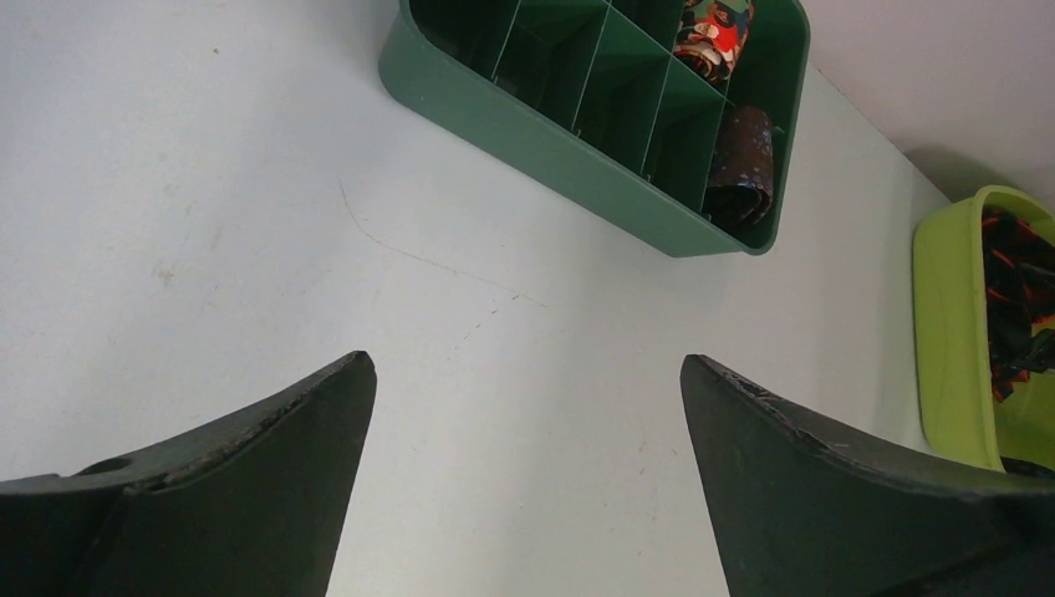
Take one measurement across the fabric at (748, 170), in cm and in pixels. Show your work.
Actual size ≈ 4.3 cm
Edges: (712, 164), (772, 175)
Size in the image = √((772 − 712)² + (175 − 164)²) = 61 px
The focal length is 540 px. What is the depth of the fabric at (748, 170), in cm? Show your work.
Depth = focal length × actual size / size in the image = 540 × 4.3 / 61 = 38.1 cm
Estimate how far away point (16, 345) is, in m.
0.246
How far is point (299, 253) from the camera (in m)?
0.311
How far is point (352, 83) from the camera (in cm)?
33.5
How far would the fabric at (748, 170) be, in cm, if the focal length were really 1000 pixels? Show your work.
Depth = focal length × actual size / size in the image = 1000 × 4.3 / 61 = 70.5 cm
